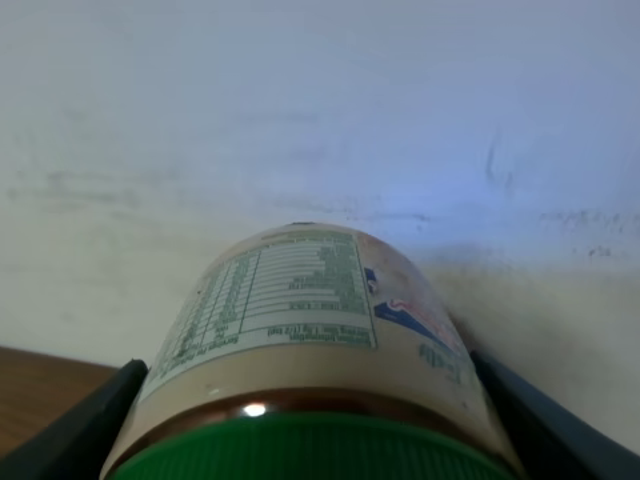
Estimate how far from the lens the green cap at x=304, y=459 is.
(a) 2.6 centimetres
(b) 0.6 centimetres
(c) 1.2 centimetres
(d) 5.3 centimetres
d

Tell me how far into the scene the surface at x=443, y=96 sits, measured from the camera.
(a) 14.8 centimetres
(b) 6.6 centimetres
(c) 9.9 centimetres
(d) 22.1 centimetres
a

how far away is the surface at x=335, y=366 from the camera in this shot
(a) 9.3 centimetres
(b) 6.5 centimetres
b

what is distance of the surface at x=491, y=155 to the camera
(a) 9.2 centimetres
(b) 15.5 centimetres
b

